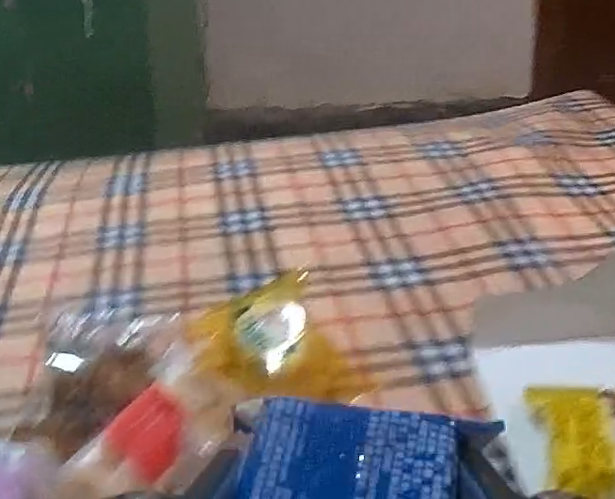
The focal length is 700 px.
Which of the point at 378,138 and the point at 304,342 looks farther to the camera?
the point at 378,138

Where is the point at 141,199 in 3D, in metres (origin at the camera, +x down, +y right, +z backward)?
(-0.043, -0.141, -0.583)

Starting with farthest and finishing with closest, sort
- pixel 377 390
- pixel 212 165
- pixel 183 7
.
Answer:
1. pixel 183 7
2. pixel 212 165
3. pixel 377 390

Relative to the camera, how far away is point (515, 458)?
1.039 ft

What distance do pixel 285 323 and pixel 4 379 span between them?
0.17m

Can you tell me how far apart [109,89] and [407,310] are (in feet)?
1.81

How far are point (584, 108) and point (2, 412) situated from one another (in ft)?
2.19

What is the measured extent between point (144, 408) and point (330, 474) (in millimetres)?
182

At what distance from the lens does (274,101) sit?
5.527 ft

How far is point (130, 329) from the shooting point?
0.36 m

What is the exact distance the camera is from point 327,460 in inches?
5.22

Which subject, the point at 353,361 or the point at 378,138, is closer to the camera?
the point at 353,361

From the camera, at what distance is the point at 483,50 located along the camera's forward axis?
1680 millimetres

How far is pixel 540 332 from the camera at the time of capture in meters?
0.39

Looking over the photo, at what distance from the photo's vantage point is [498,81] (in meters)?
1.73

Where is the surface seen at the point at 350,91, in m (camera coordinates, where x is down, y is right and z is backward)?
(-0.390, 0.102, -1.700)

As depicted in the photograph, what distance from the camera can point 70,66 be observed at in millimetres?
807

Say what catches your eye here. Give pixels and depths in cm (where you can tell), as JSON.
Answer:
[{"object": "plaid table", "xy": [263, 209], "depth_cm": 55.8}, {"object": "white open box", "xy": [602, 387]}, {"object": "yellow packet", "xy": [602, 453], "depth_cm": 28.3}]
